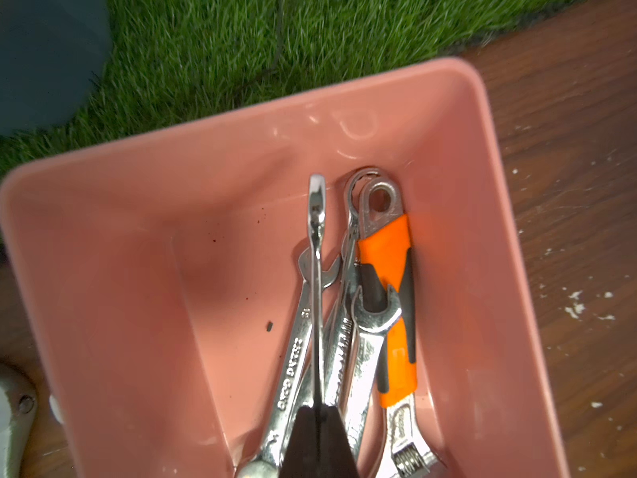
The z-distance from the camera to point column 396, row 163 is 15 cm.
The distance of point column 366, row 342 from point column 434, row 141 is about 10 cm.
The range from the camera to point column 434, row 141 is 12 cm.
Point column 290, row 355 lies at roughly 16 cm from the camera.
Relative to the camera, point column 238, row 81 sits at a depth of 15 cm.
